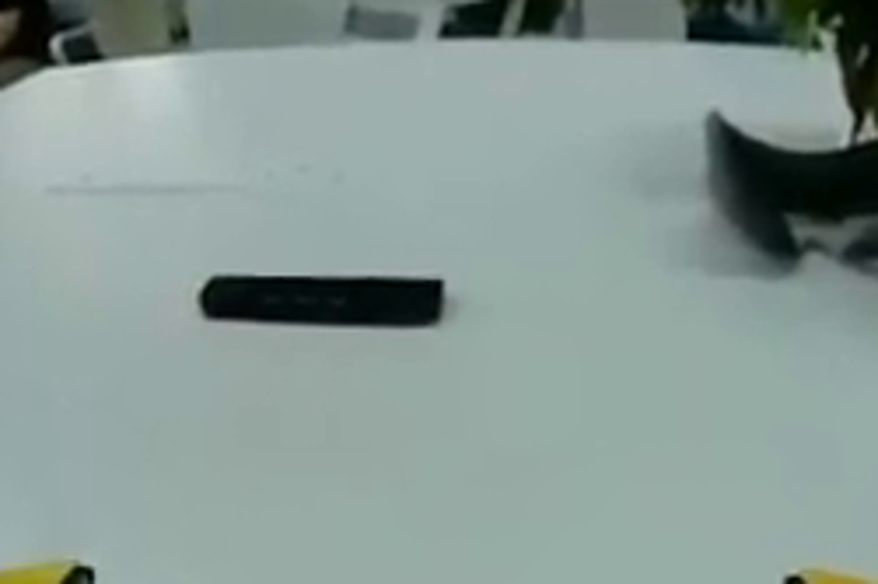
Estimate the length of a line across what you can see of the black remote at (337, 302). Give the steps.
True size ~ 15.3 cm
Edge pixels: (201, 302), (442, 302)
Size in pixels = 442 - 201 = 241 px
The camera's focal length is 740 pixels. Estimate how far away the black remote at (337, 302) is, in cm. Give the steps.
Distance = focal length * true size / size in pixels = 740 * 15.3 / 241 = 47.0 cm
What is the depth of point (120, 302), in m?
0.47
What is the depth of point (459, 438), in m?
0.34
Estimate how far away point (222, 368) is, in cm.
39.9
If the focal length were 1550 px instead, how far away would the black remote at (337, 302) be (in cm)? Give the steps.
Distance = focal length * true size / size in pixels = 1550 * 15.3 / 241 = 98.4 cm
